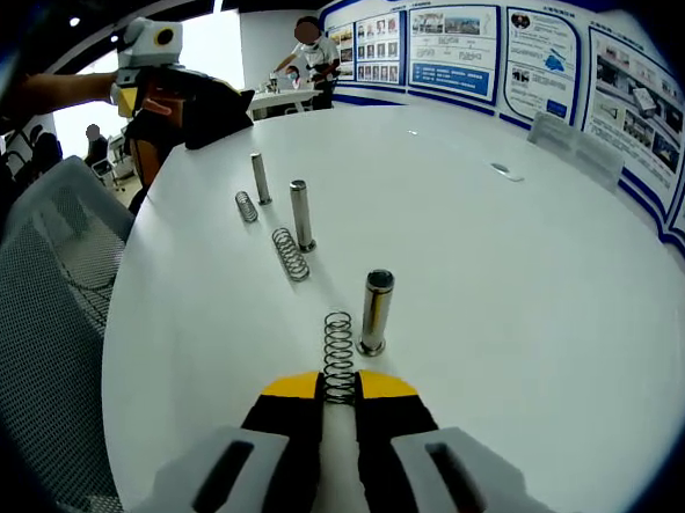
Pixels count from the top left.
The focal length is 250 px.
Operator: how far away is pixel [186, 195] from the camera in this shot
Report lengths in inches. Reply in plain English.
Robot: In camera coordinates, pixel [186, 195] has a depth of 11.8 inches.
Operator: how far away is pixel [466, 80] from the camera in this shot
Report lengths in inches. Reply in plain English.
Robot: In camera coordinates, pixel [466, 80] has a depth of 64.8 inches.
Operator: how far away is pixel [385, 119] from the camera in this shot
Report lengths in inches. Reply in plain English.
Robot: In camera coordinates, pixel [385, 119] has a depth of 24.4 inches.
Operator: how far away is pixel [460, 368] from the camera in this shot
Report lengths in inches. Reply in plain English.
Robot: In camera coordinates, pixel [460, 368] has a depth of 4.6 inches.
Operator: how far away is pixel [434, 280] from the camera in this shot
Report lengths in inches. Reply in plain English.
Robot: In camera coordinates, pixel [434, 280] has a depth of 6.7 inches.
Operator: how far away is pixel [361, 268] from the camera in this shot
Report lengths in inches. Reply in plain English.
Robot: In camera coordinates, pixel [361, 268] has a depth of 7.1 inches.
